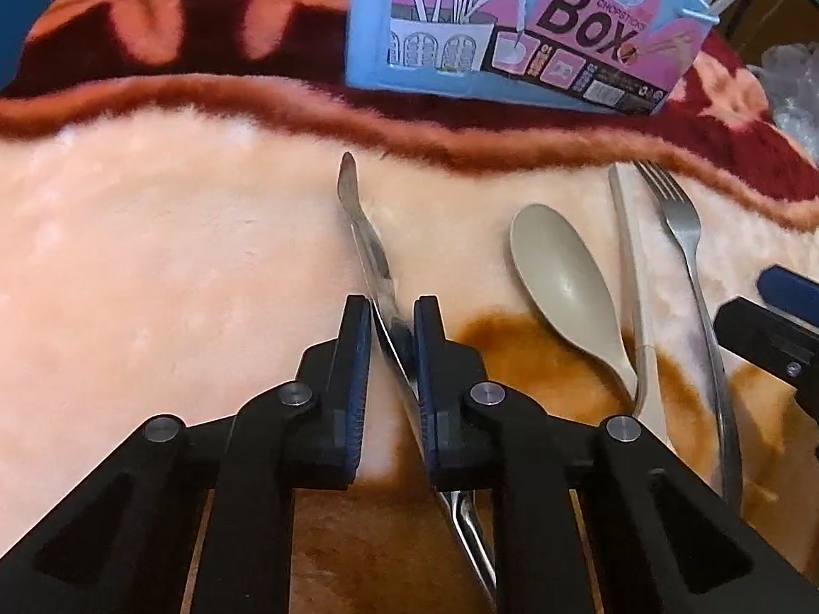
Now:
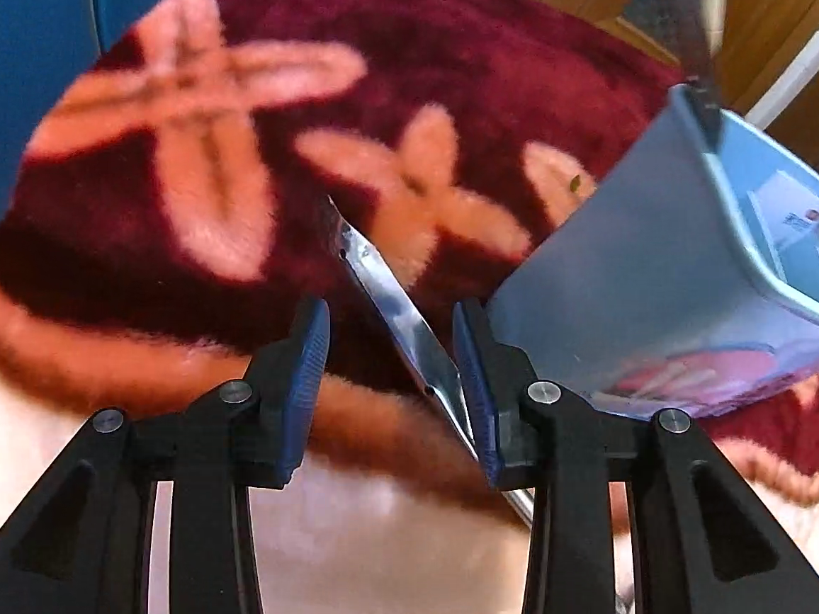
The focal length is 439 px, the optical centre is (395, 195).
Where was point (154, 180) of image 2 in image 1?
[109, 23]
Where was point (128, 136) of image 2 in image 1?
[92, 9]
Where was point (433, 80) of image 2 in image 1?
out of view
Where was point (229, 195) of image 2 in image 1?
[155, 15]
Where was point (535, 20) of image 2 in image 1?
out of view
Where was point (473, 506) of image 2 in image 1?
[320, 132]
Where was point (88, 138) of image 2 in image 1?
[67, 18]
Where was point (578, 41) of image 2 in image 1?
out of view
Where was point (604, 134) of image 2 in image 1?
out of view
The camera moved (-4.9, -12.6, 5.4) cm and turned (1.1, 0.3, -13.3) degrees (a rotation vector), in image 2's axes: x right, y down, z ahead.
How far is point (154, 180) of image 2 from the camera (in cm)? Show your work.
In image 1: (109, 23)
Lens distortion: too large to triangulate
Depth by eye ≈ 14.8 cm
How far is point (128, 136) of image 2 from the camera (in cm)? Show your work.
In image 1: (92, 9)
Lens distortion: too large to triangulate
Depth by eye ≈ 15.2 cm
